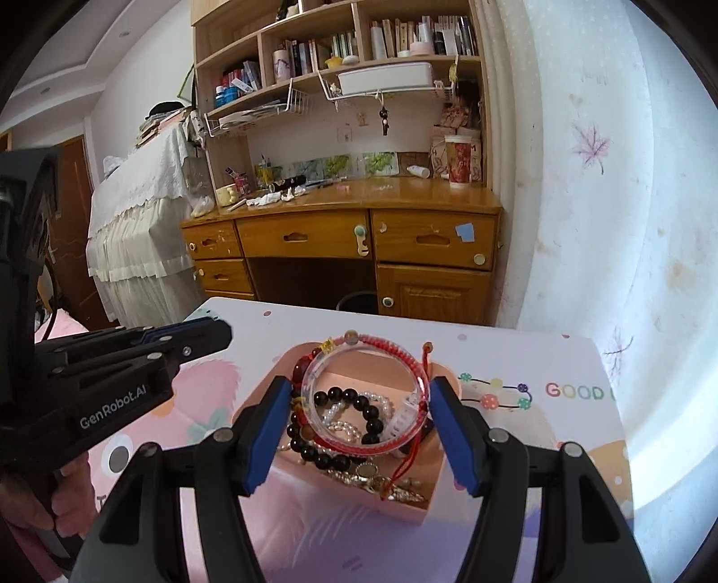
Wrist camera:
Which is further into the scene, the point at column 366, row 519 or the point at column 442, row 180?
The point at column 442, row 180
Please report the distance between the lens and the point at column 470, row 362. A rough figure will do.
29 centimetres
Would you say the point at column 514, row 278 lies more than 70 centimetres from where the camera is?
No
Of the two, the point at column 304, row 418 and the point at column 367, row 513, which one is farther back?
The point at column 367, row 513
Quick one: depth of the point at column 287, row 472? A rough figure will do.
20 centimetres
